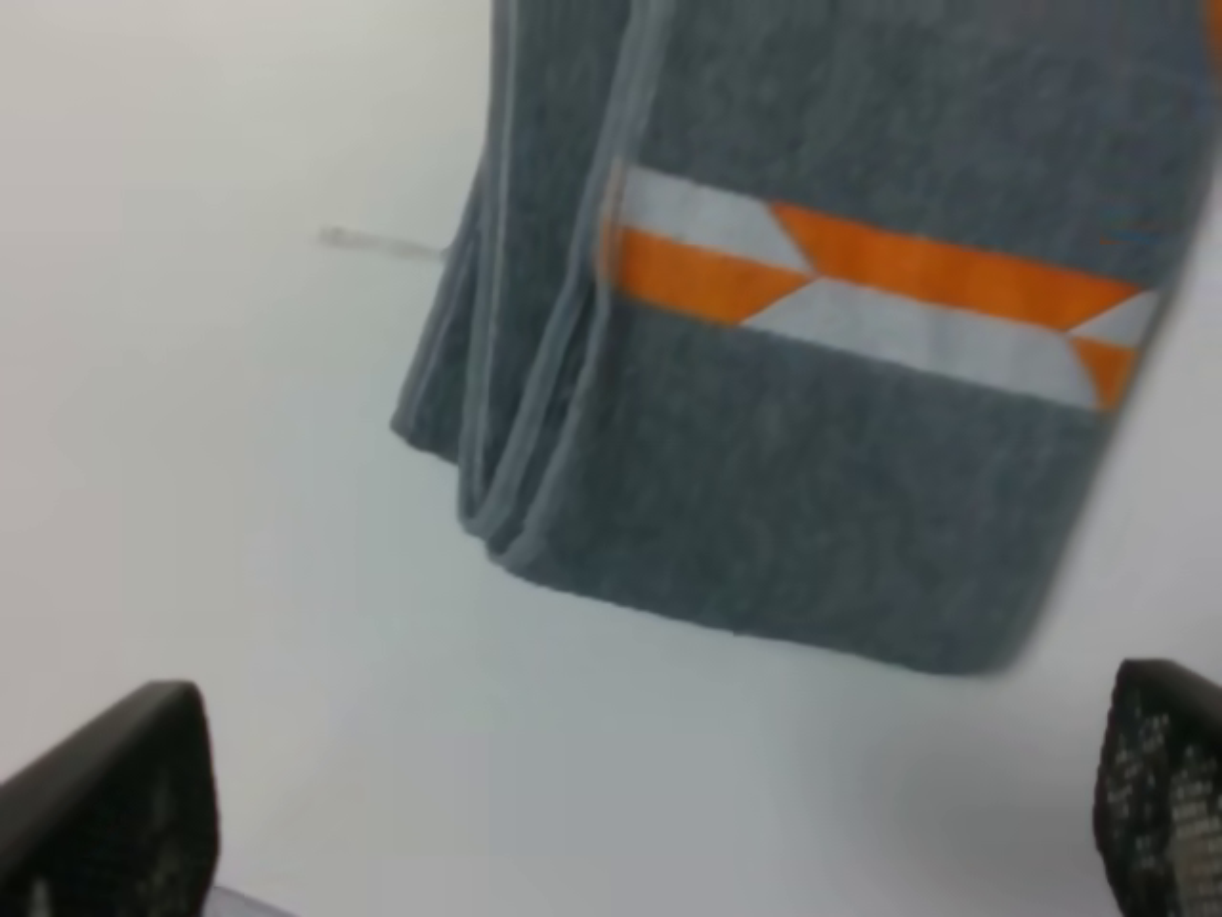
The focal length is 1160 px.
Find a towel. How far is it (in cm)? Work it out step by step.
Location: (808, 281)
Opposite edges: (470, 194), (1138, 356)
Apparent size = sqrt((1138 - 470)^2 + (356 - 194)^2) = 687 px
Real size ≈ 18.0 cm
Distance from the camera = focal length * real size / apparent size = 1160 * 18.0 / 687 = 30.4 cm
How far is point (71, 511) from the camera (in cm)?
34.6
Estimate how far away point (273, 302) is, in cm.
32.8
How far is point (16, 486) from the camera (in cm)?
34.6
